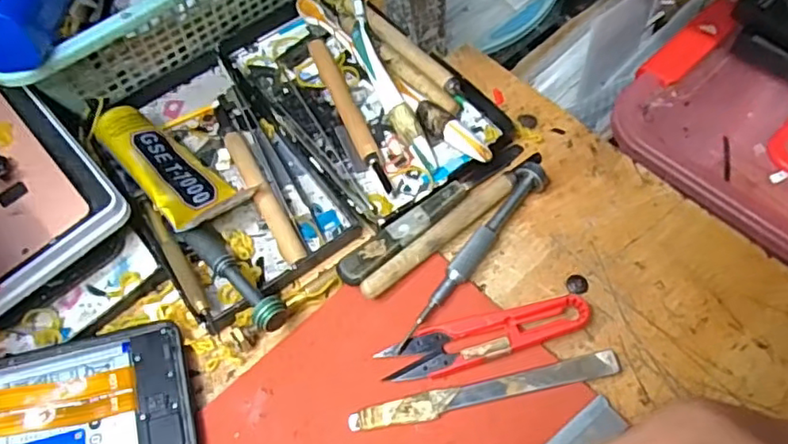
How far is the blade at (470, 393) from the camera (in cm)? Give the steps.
Opposite edges: (347, 426), (618, 358)
True size parallel to the image plane: about 13.2 cm
Size in pixels = sqrt((618 - 347)^2 + (426 - 358)^2) = 279 px
Focal length: about 600 px
Depth = focal length * true size / size in pixels = 600 * 13.2 / 279 = 28.4 cm
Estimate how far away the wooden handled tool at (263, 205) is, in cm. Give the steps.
Opposite edges: (230, 131), (298, 261)
True size parallel to the image plane: about 8.4 cm
Size in pixels = sqrt((298 - 230)^2 + (261 - 131)^2) = 147 px
Depth = focal length * true size / size in pixels = 600 * 8.4 / 147 = 34.3 cm
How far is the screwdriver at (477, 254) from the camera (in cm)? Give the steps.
Opposite edges: (544, 170), (396, 347)
True size parallel to the image plane: about 12.1 cm
Size in pixels = sqrt((544 - 396)^2 + (347 - 170)^2) = 231 px
Depth = focal length * true size / size in pixels = 600 * 12.1 / 231 = 31.4 cm
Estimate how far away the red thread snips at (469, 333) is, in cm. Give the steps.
Opposite edges: (382, 378), (591, 312)
True size parallel to the image plane: about 10.7 cm
Size in pixels = sqrt((591 - 382)^2 + (378 - 312)^2) = 219 px
Depth = focal length * true size / size in pixels = 600 * 10.7 / 219 = 29.3 cm
